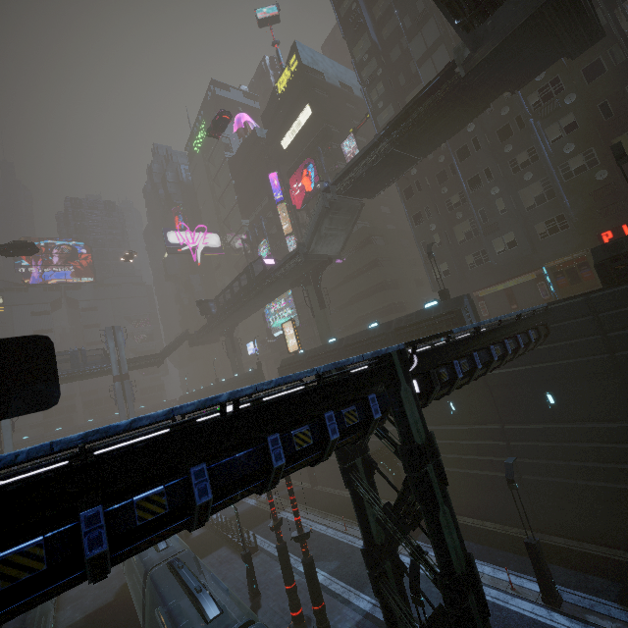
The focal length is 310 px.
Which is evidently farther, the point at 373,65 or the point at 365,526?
the point at 373,65

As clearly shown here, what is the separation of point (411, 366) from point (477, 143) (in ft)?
88.5

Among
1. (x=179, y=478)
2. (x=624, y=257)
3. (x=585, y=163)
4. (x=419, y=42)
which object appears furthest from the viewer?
(x=419, y=42)

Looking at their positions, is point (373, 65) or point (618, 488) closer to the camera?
point (618, 488)

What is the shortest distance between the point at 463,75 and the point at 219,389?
5181 centimetres

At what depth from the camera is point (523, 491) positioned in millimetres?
18125

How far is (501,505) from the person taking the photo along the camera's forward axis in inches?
754

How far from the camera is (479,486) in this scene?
20.1m

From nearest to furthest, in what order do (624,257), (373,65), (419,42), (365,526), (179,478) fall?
(179,478) < (365,526) < (624,257) < (419,42) < (373,65)

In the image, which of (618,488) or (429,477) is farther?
(618,488)

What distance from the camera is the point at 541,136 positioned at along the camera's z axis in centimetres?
2347

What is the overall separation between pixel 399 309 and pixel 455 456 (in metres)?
20.7

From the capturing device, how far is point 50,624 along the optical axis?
1842 cm

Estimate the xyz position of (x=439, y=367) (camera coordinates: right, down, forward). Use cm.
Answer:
(387, 166, 972)

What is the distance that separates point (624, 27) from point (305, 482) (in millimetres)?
58803

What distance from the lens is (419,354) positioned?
8.57 meters

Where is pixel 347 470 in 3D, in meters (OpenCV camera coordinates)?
(1.02, 4.70, 9.43)

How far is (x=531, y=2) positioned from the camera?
15.3 m

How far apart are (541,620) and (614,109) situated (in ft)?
98.3

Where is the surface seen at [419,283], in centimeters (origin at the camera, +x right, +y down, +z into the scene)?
(1464, -429, 4359)

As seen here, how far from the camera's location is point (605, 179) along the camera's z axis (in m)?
21.0

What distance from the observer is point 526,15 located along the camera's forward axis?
15539 mm

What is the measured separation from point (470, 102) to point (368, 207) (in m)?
22.3
